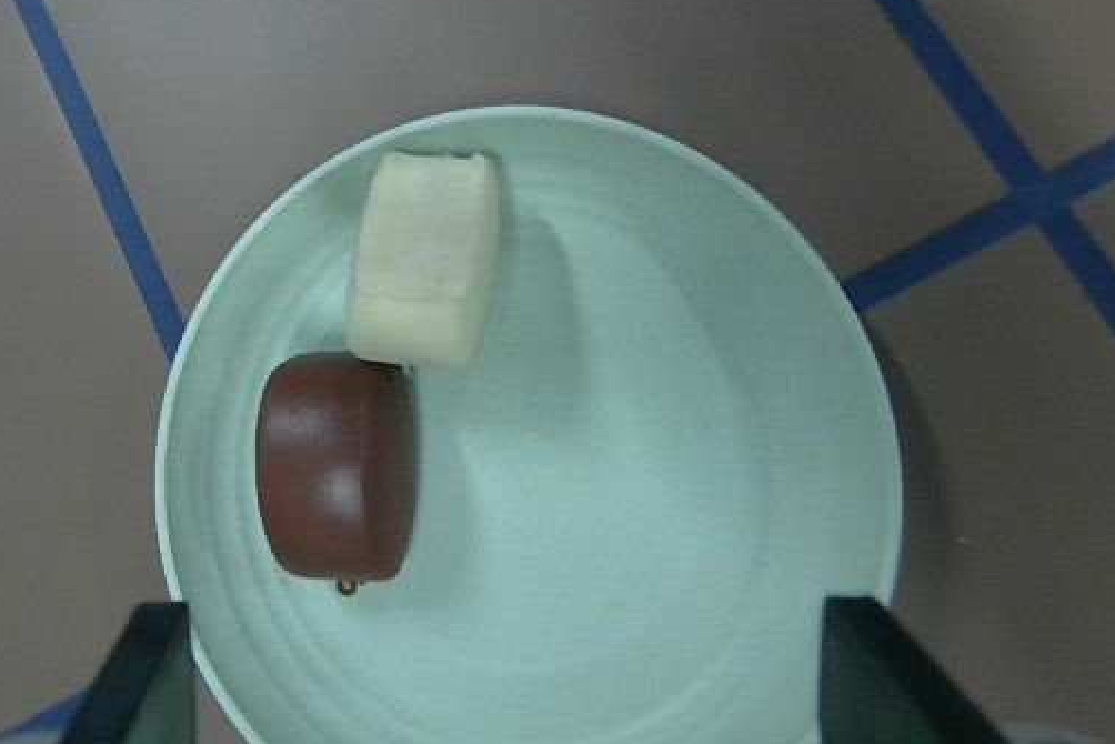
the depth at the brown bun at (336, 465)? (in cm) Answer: approximately 26.6 centimetres
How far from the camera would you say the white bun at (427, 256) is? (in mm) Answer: approximately 267 millimetres
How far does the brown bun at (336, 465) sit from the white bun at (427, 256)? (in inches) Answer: approximately 2.3 inches
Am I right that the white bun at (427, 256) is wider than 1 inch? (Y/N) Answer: Y
